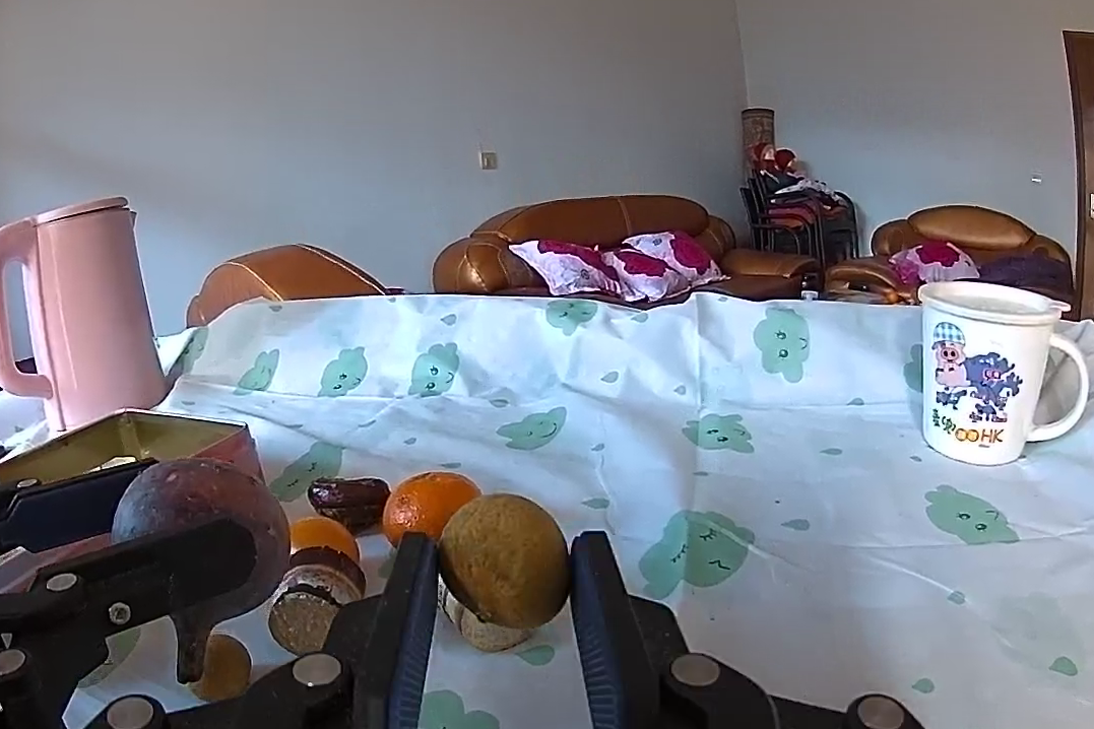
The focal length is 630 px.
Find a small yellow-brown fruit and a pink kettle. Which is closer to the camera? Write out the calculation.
Small yellow-brown fruit: at (504, 558), depth: about 11.2 cm
Pink kettle: at (98, 366), depth: about 51.0 cm
Comparison: 11.2 < 51.0
Closer: small yellow-brown fruit
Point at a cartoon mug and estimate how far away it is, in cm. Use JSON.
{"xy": [989, 338], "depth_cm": 26.8}
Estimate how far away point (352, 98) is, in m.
2.606
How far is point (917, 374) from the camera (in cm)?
38.1
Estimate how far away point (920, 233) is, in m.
3.131
